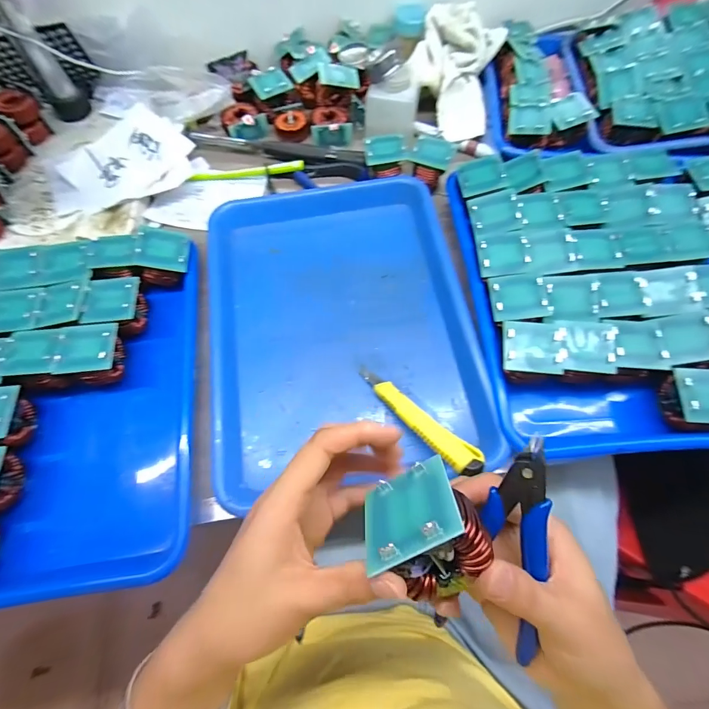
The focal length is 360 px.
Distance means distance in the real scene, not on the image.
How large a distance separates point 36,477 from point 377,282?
367 millimetres

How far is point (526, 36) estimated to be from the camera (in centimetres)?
50.2

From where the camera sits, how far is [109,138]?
440 millimetres

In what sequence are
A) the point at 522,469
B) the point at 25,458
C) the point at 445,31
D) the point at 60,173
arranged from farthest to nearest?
the point at 445,31 > the point at 60,173 > the point at 25,458 > the point at 522,469

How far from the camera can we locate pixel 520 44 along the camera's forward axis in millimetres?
492

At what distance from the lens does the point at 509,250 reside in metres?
0.35

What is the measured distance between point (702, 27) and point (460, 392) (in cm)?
60.6

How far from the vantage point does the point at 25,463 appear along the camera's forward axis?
32.2 cm

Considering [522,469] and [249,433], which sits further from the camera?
[249,433]

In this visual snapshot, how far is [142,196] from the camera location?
16.60 inches

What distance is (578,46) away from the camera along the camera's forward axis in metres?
0.51

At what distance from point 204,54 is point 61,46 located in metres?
0.17

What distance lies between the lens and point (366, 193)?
1.405 feet

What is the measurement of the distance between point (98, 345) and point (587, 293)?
43.9 cm

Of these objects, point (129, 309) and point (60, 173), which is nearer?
point (129, 309)

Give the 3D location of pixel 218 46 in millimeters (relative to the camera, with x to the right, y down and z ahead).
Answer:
(-185, -418, 495)

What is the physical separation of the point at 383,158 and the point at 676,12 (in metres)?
0.48

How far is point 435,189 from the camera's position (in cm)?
44.8

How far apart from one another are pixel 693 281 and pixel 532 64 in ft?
1.18

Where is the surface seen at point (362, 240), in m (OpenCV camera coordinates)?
(0.009, -0.130, 0.417)

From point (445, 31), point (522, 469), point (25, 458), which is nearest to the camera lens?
point (522, 469)

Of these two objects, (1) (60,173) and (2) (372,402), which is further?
(1) (60,173)

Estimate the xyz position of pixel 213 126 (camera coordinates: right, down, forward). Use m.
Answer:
(-0.197, -0.319, 0.510)
